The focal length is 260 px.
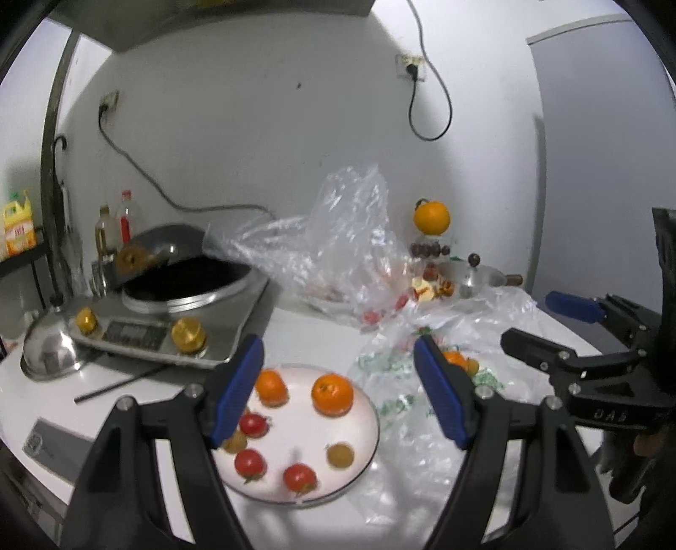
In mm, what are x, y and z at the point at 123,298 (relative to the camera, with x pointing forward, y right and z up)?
(326, -357, -42)

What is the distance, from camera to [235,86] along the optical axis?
1.784 feet

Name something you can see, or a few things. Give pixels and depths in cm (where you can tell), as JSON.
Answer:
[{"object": "orange", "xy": [431, 217], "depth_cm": 60.0}, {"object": "crumpled clear bag", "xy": [338, 241]}, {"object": "steel lid", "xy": [48, 351]}, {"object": "white plate", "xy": [368, 448], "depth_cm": 19.2}, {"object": "black wok", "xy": [186, 283], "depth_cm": 37.1}]

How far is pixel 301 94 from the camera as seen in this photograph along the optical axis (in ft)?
1.91

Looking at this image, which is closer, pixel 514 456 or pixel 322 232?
pixel 514 456

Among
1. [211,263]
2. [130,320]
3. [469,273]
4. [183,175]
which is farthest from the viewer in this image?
[183,175]

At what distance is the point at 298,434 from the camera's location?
225 millimetres

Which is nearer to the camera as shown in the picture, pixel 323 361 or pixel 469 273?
pixel 323 361

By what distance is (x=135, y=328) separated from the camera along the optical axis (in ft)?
0.90

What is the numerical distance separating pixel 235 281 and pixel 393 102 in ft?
2.10

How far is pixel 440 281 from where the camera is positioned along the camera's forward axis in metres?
0.52

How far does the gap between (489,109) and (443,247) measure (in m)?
0.55

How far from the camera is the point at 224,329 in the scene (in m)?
0.29

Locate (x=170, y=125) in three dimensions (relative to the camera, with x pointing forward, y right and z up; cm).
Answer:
(54.6, -48.2, 43.2)

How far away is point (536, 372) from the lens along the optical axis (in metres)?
0.27

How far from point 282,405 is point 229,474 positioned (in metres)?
0.11

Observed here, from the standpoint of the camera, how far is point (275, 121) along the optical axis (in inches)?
23.54

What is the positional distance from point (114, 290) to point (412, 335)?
0.54 m
